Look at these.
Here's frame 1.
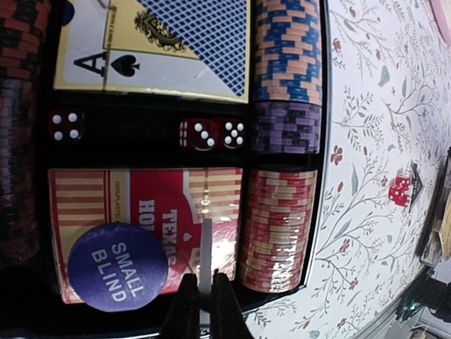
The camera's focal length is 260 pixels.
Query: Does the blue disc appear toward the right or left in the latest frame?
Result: Left.
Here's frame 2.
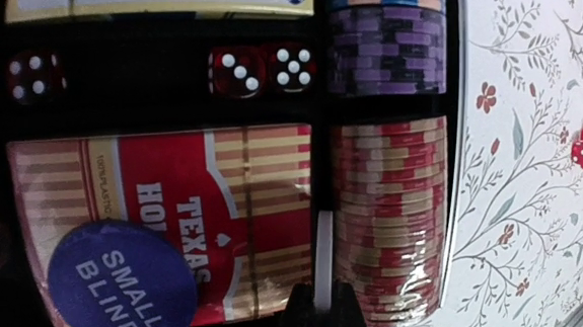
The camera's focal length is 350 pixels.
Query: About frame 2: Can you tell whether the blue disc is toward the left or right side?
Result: Left.
